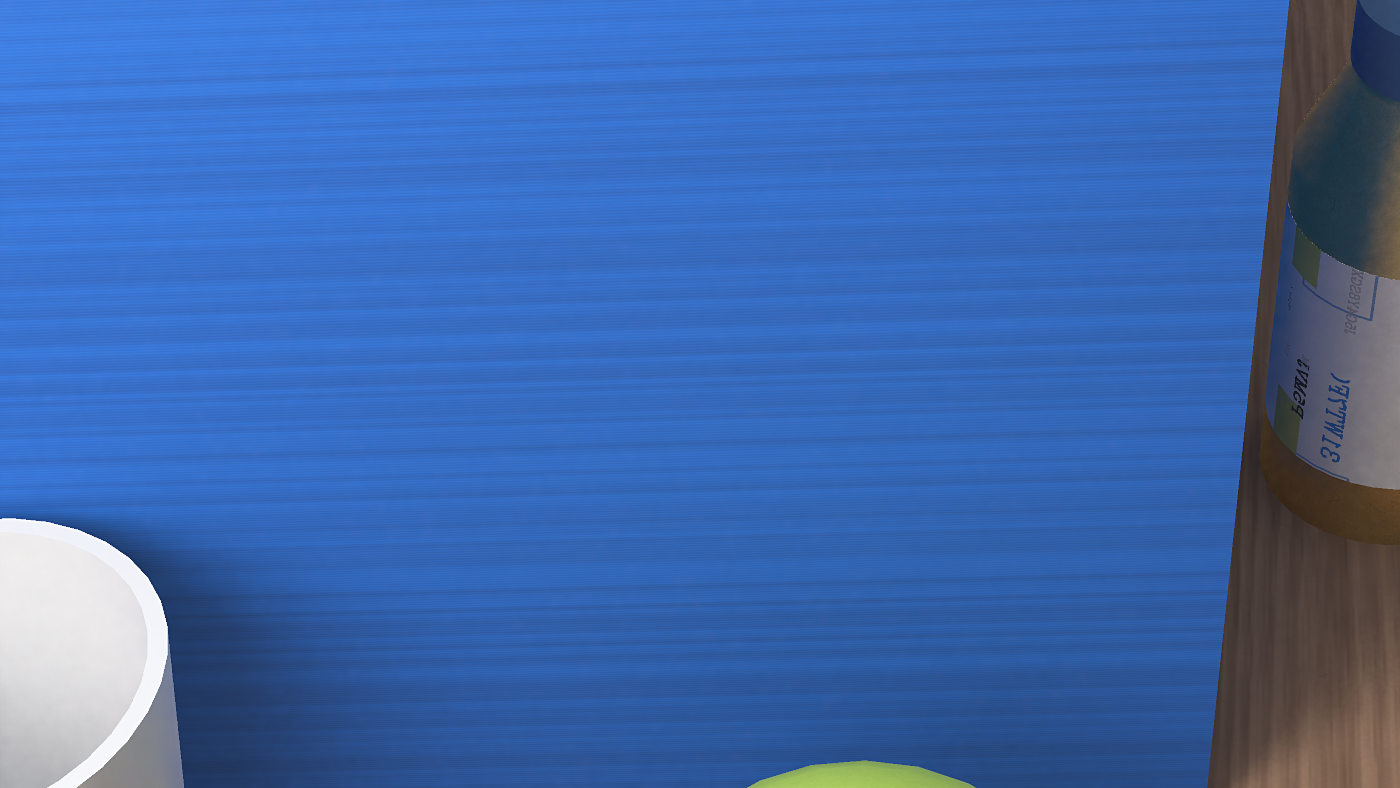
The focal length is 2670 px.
Q1. Between the surface at (1268, 399) and the surface at (1084, 779), what's the distance?
A1. 9.6 cm

Q2. Can you see whether the surface at (1268, 399) or the surface at (950, 227) is farther from the camera?
A2. The surface at (1268, 399)

Q3. Say which is more distant from the camera: the surface at (1032, 302) or the surface at (756, 715).
A3. The surface at (756, 715)

Q4. Estimate depth: the surface at (1084, 779).
A4. 46.5 cm

Q5. Depth-wise, the surface at (1359, 404) or the surface at (1243, 392): which comes first?
A5. The surface at (1243, 392)

